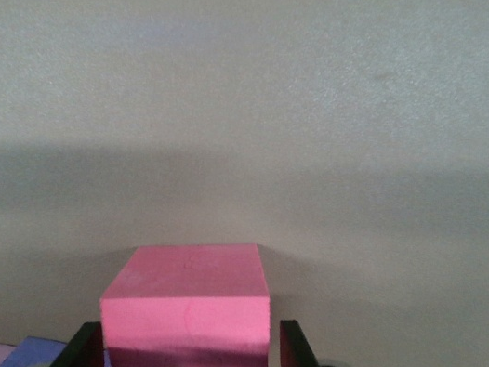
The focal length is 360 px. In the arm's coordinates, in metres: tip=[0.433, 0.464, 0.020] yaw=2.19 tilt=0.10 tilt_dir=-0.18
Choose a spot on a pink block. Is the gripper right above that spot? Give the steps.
Pink block: pixel (187, 342)
Going straight down, the gripper lands at: (192, 330)
Gap right in the image ≈ 0.003 m
Gap up in the image ≈ 0.018 m (measured in the arm's xy plane; from this camera angle, the point appears below the landing spot)
Image right, in the arm's axes = (cos(yaw), sin(yaw)) = (cos(2.19), sin(2.19)) = (-0.580, 0.814)
Image up, in the arm's axes = (-sin(yaw), cos(yaw)) = (-0.814, -0.580)
Move = gap right × image right + gap up × image up = 0.003 × (-0.580, 0.814) + 0.018 × (-0.814, -0.580) = (-0.016, -0.008) m
Goal = tip + move = (0.433, 0.464) + (-0.016, -0.008) = (0.417, 0.456) m
Length of the move = √((-0.016)² + (-0.008)²) = 0.018 m
Lined up (within 0.02 m)? 0.018 < 0.02, so yes
